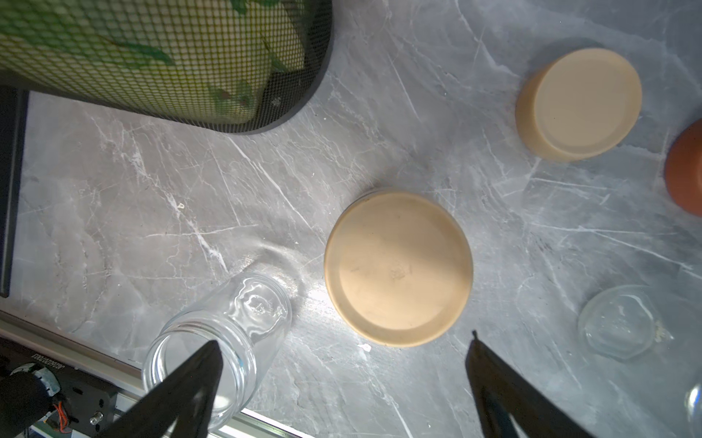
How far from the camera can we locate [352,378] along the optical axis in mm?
273

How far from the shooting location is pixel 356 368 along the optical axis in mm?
271

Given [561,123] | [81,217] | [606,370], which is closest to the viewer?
[561,123]

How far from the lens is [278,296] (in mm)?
270

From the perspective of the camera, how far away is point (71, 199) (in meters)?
0.292

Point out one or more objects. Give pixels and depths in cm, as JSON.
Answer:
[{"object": "beige lid", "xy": [399, 267], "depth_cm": 13.8}]

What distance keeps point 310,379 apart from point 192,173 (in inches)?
9.91

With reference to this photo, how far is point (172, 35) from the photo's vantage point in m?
0.107

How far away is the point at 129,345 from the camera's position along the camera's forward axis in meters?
0.305

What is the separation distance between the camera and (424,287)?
0.137 meters

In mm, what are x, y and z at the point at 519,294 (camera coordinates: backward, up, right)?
(-241, -74, 172)

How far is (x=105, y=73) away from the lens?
0.350 feet

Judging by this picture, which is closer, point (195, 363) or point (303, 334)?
point (195, 363)

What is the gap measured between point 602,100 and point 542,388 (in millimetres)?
255

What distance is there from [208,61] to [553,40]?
27.6 cm

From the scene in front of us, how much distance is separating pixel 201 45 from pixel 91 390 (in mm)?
421

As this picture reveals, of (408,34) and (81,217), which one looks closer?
(408,34)

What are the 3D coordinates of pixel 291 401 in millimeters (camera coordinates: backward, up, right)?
(-285, -203, -60)
